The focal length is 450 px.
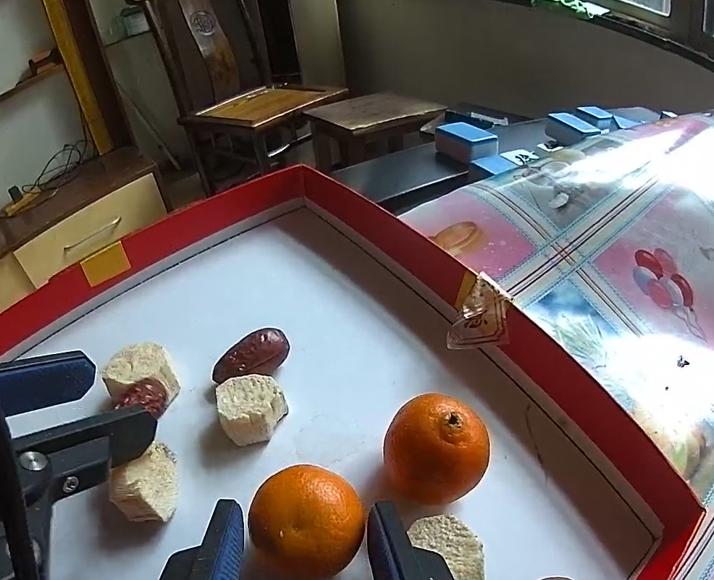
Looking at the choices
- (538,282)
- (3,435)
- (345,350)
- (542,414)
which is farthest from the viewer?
(538,282)

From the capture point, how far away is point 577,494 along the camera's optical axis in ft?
0.450

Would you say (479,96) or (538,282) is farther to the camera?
(479,96)

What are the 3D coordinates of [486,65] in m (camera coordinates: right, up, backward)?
(0.455, 0.796, -1.366)

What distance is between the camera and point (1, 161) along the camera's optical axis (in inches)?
54.41

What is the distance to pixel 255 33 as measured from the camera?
1.484 m

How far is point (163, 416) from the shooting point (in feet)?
0.521

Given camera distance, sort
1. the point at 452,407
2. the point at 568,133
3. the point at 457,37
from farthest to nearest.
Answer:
the point at 457,37
the point at 568,133
the point at 452,407

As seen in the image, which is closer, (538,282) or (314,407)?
(314,407)

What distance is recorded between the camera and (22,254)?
1246 mm

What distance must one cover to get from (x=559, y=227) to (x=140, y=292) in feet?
0.776

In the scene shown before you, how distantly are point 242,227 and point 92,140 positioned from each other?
5.866ft

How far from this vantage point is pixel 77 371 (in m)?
0.136

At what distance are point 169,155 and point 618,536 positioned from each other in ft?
6.469

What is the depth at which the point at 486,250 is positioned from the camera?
237 millimetres

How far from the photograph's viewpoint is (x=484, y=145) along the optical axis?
0.312 meters

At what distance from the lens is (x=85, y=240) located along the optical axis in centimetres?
139.5

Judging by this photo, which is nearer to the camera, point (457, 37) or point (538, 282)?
point (538, 282)

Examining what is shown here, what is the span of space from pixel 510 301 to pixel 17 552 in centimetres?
17.2

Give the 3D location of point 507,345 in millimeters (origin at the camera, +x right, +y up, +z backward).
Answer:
(62, -20, -176)

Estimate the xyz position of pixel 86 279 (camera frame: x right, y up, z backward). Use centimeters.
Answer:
(-13.9, 1.3, -20.4)

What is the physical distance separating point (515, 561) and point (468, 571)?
30mm

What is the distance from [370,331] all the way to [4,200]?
2.011 metres
